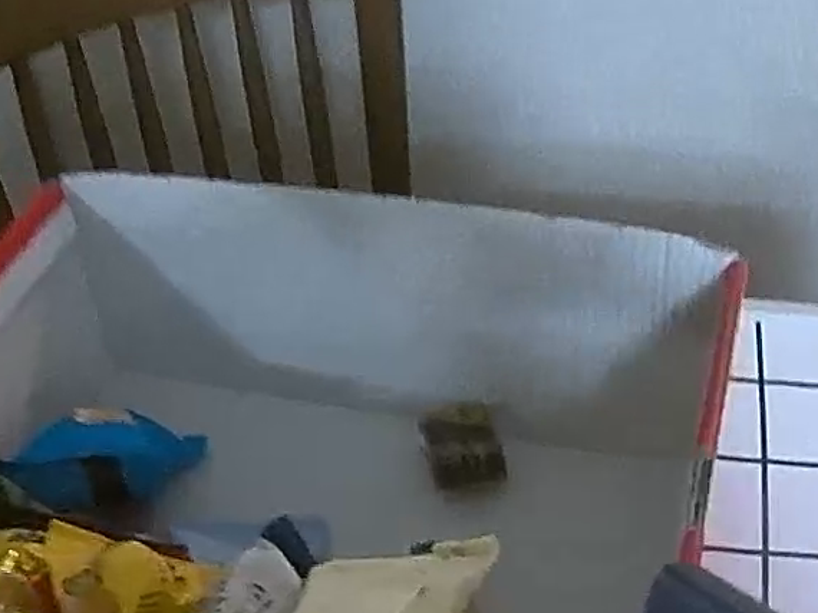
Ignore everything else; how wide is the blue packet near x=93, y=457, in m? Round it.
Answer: I'd say 0.04m.
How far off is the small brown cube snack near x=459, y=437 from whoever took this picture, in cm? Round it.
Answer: Close to 42cm.
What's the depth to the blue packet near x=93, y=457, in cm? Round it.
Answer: It's about 38cm away.
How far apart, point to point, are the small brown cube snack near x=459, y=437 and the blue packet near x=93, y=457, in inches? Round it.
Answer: My estimate is 6in.
